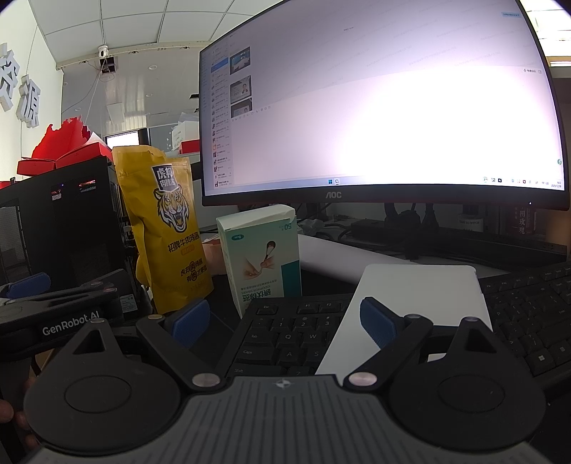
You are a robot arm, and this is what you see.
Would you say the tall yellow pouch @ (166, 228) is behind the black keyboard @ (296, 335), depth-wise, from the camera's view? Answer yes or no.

yes

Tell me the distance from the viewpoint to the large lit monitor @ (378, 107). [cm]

27.3 cm

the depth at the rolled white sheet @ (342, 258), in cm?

30.0 cm

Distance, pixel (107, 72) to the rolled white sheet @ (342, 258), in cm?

359.2 cm

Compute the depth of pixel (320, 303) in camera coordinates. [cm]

22.5 cm

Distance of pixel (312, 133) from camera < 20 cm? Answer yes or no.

no

